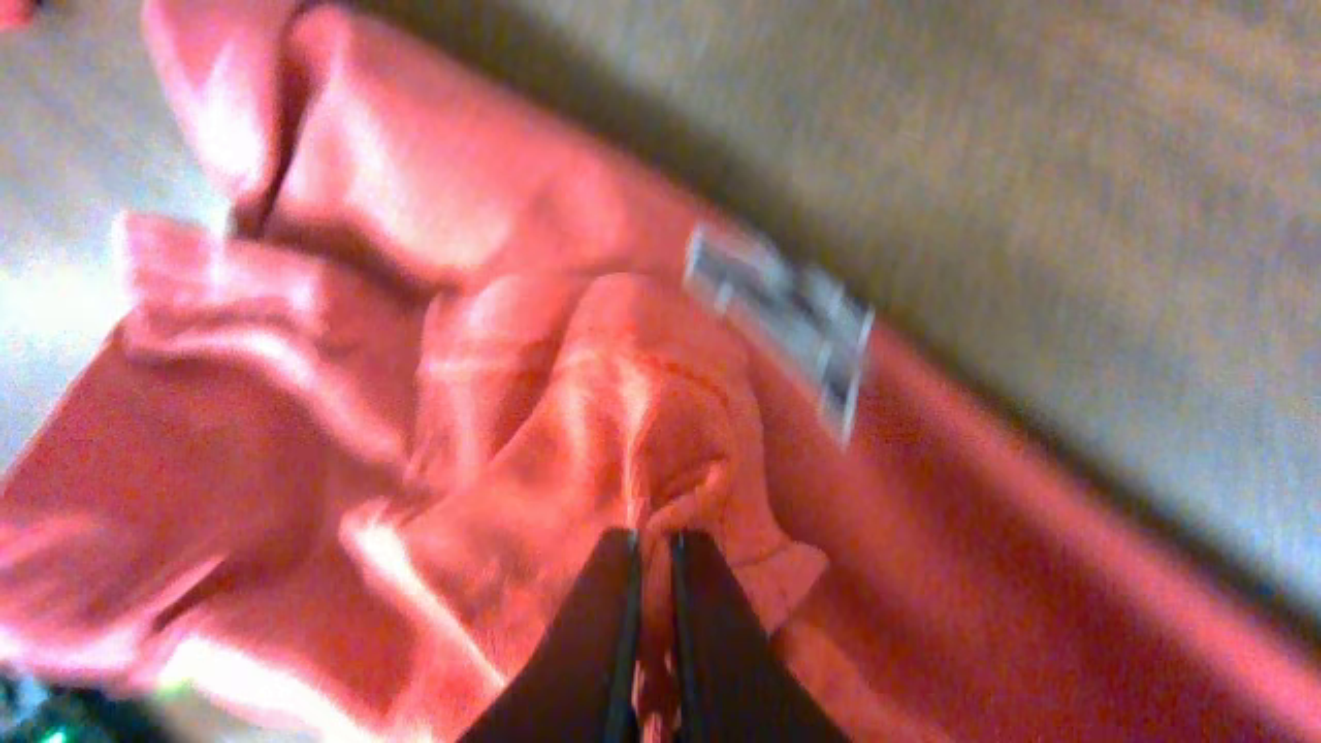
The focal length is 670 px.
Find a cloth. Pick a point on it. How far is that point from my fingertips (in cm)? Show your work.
Where the fingertips would meet: pixel (652, 615), depth: about 9.5 cm
Cloth: pixel (415, 382), depth: about 13.8 cm
Ahead = object depth - fingertip depth = 13.8 - 9.5 = 4.3 cm
Right of the fingertips: about -4.9 cm
Down from the fingertips: about -3.2 cm
Distance = sqrt(ahead^2 + right^2 + down^2) = sqrt(4.3^2 + (-4.9)^2 + (-3.2)^2) = 7.3 cm
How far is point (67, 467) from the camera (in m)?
0.138
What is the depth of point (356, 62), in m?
0.135
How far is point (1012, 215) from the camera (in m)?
0.113
